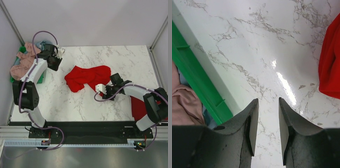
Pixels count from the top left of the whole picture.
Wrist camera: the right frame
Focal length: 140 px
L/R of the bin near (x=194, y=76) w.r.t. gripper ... left
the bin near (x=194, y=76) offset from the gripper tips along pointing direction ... 3.1 inches
